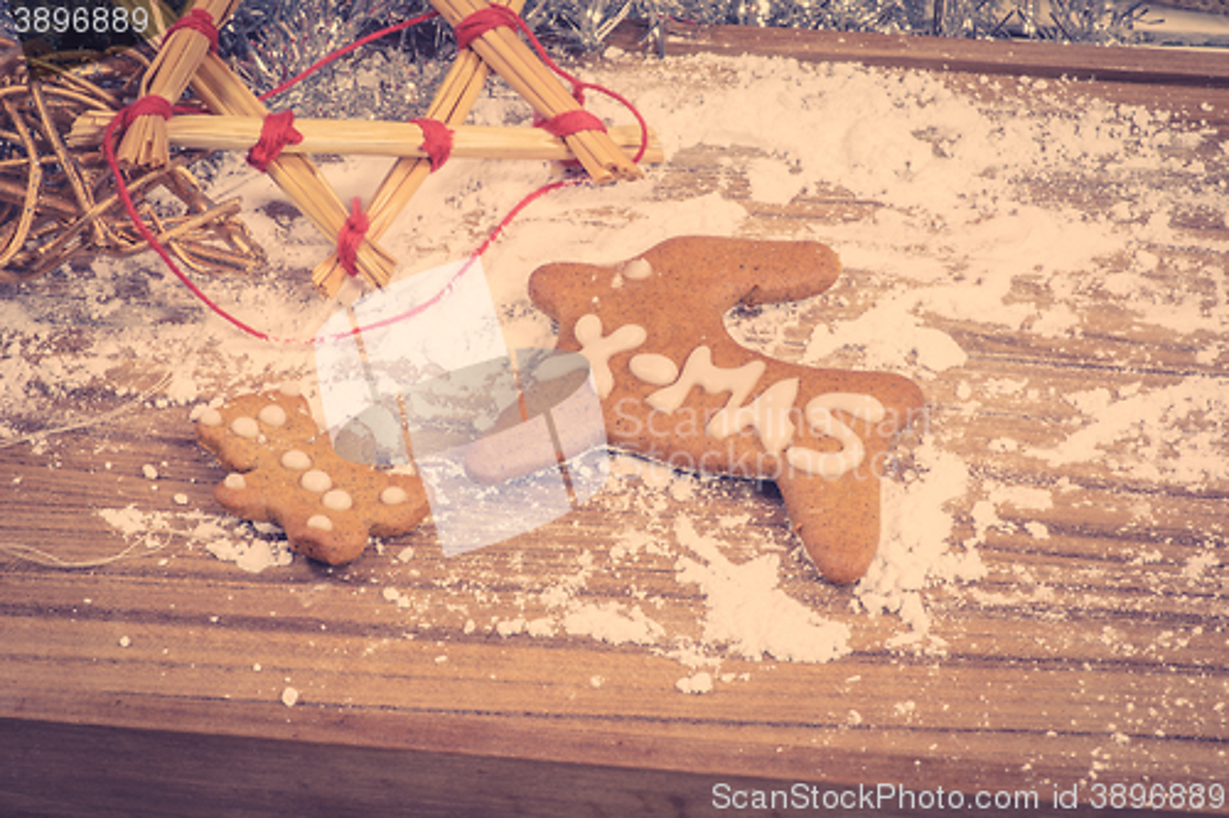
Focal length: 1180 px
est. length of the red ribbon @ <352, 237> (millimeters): 16
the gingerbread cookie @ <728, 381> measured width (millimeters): 57
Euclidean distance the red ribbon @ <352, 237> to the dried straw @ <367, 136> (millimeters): 22
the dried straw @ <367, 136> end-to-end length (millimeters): 128
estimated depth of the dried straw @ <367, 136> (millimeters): 259
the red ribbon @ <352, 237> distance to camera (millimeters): 260
